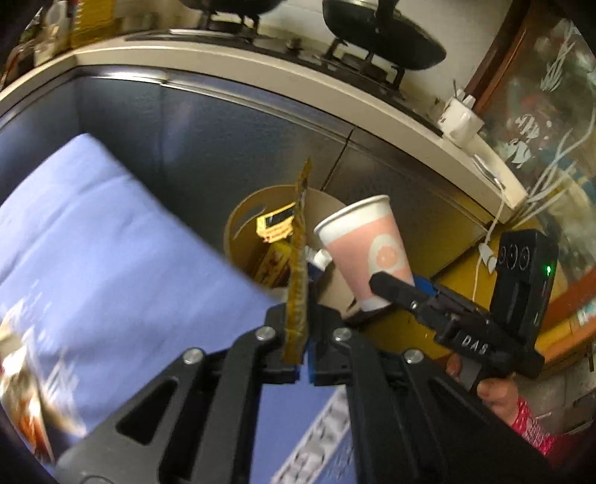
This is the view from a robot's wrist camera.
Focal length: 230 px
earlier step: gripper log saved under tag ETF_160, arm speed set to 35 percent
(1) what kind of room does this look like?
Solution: a home kitchen
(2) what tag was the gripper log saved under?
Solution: the gripper log was saved under ETF_160.
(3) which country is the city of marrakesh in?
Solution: morocco
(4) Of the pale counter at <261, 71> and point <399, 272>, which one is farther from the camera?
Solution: the pale counter at <261, 71>
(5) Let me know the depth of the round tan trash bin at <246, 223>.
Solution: roughly 0.32 m
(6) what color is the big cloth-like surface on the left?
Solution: it's a light blue, slightly purplish color.
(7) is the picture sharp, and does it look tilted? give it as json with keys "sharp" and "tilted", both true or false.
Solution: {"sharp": false, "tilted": true}
